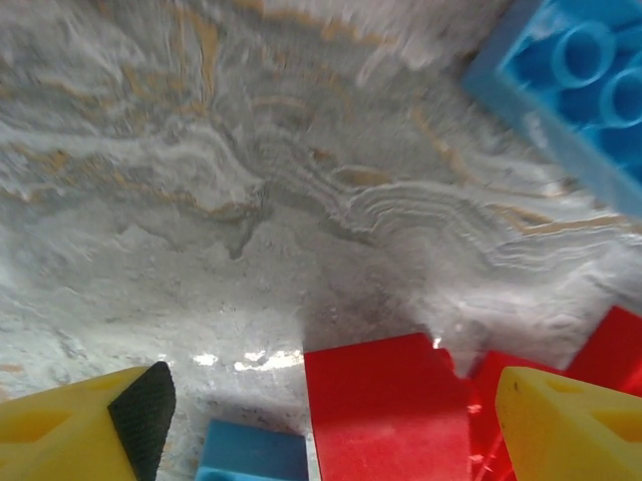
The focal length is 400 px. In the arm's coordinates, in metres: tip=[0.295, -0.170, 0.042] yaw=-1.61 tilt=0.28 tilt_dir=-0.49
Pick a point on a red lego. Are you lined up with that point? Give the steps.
Red lego: at (388, 403)
Spot straight below the gripper: (319, 338)
Error right in the image: about 0.014 m
Error up in the image: about -0.005 m
Image right, in the arm's axes = (cos(yaw), sin(yaw)) = (cos(-1.61), sin(-1.61)) = (-0.039, -0.999)
Image up, in the arm's axes = (-sin(yaw), cos(yaw)) = (0.999, -0.039)
Move = error right * image right + error up * image up = 0.014 * (-0.039, -0.999) + (-0.005) * (0.999, -0.039) = (-0.006, -0.014) m
Target = tip + move = (0.295, -0.170) + (-0.006, -0.014) = (0.289, -0.184) m
Distance to move = sqrt((-0.006)^2 + (-0.014)^2) = 0.015 m
Lined up (within 0.02 m)? 0.015 < 0.02, so yes
